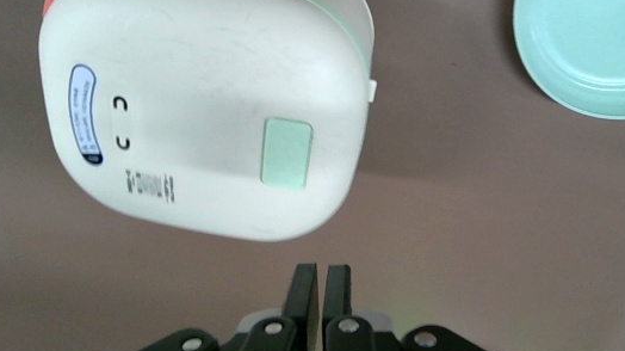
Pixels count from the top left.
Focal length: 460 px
(1) with the button as reference, is the lid up or down in the image
Solution: up
(2) Which lateral direction should the lid be displaced in so that it is horizontally centred in the frame, the camera remaining stationary?
Solution: right
(3) Does the button measure more than 6 centimetres in width? Yes or no?
Solution: No.
